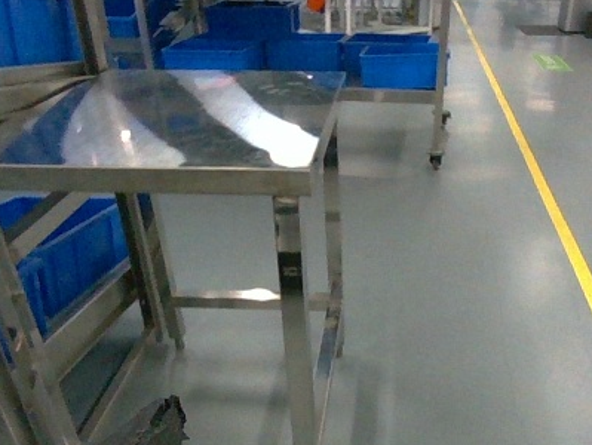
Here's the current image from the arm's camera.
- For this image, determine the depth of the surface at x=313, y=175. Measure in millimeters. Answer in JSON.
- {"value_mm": 851}
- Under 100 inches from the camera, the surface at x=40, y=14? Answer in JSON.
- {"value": true}
